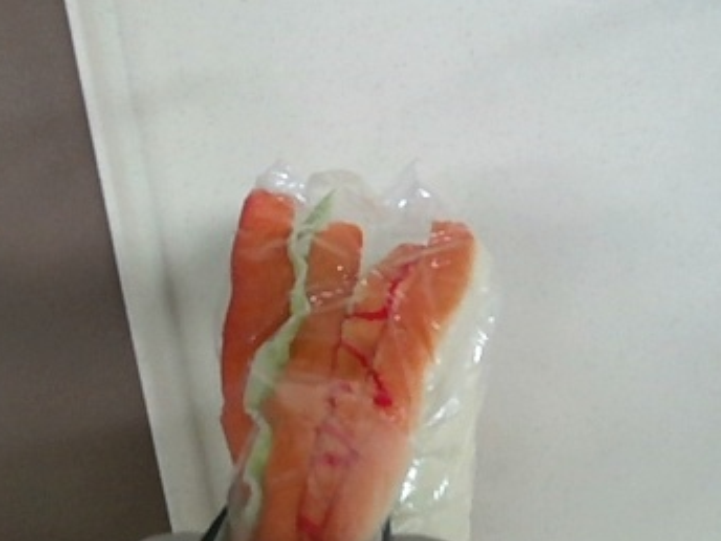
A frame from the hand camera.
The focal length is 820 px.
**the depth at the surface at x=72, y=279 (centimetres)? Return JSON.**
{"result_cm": 25.1}

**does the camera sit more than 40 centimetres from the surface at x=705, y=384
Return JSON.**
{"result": false}

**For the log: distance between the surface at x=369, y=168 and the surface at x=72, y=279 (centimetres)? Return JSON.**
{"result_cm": 9.7}

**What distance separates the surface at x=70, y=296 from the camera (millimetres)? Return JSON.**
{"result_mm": 252}

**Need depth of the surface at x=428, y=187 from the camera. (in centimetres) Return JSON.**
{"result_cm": 24.2}

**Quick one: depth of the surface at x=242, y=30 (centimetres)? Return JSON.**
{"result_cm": 23.4}

